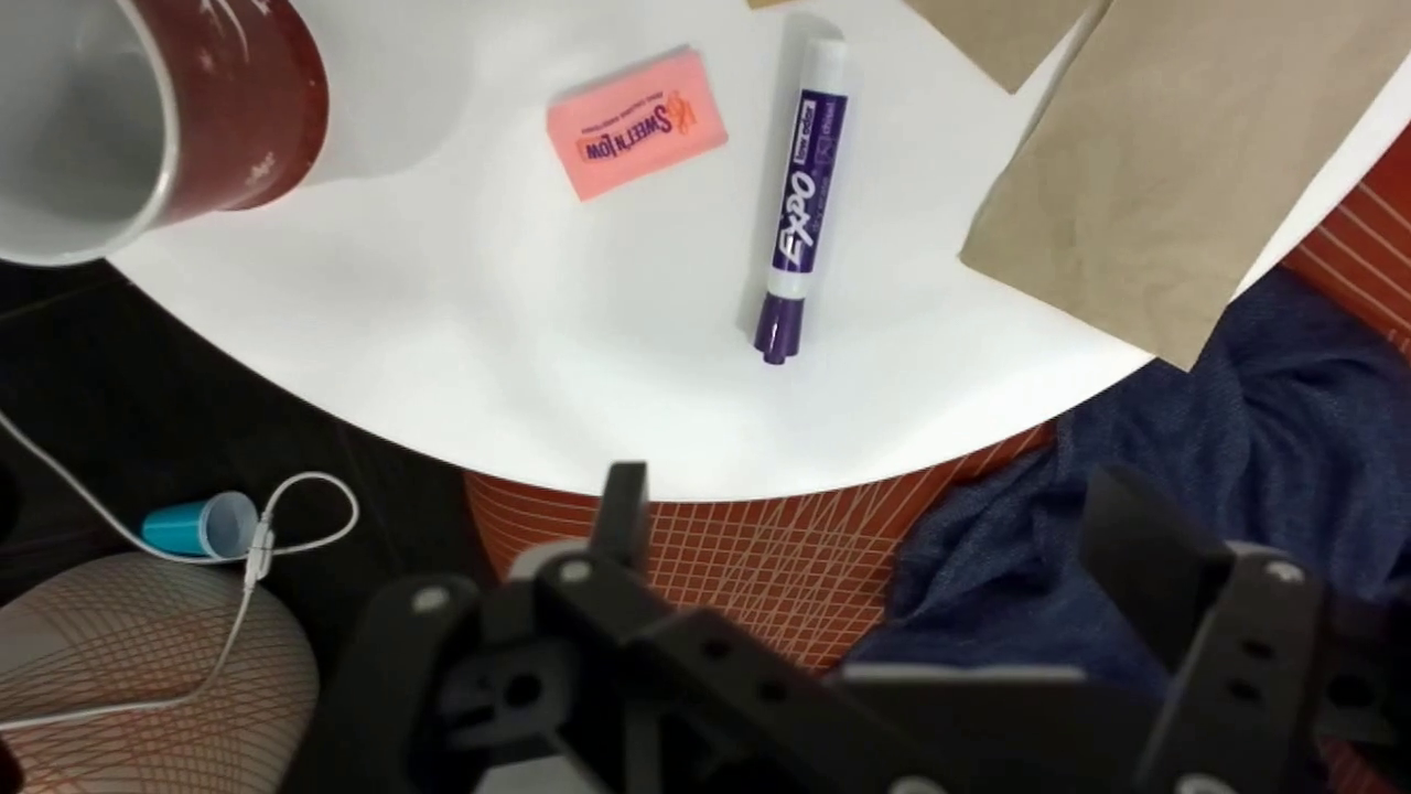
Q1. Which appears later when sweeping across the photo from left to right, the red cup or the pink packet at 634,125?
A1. the pink packet

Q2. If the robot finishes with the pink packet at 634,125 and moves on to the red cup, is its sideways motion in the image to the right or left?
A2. left

